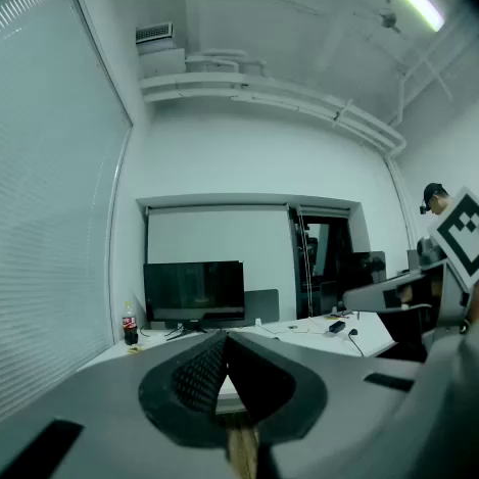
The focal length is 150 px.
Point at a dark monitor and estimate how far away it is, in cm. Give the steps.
Location: (194, 290)
Endpoints: (193, 263), (195, 319)
Apparent size = sqrt((195 - 193)**2 + (319 - 263)**2) = 56 px
Real size ~ 34.9 cm
Distance = focal length * real size / apparent size = 150 * 34.9 / 56 = 93.5 cm
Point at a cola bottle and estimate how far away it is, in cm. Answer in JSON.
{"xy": [131, 329], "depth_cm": 74.2}
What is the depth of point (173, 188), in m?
1.205
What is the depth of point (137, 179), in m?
1.189
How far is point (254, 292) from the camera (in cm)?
103.7
